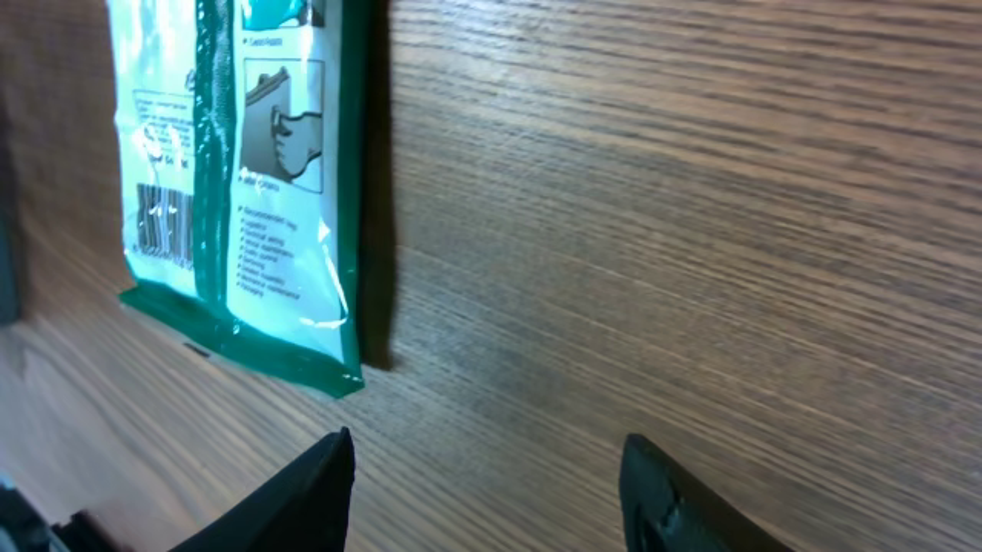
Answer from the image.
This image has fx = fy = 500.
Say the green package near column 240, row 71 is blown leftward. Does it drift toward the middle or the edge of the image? the edge
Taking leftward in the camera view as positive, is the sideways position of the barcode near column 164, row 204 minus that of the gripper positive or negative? positive
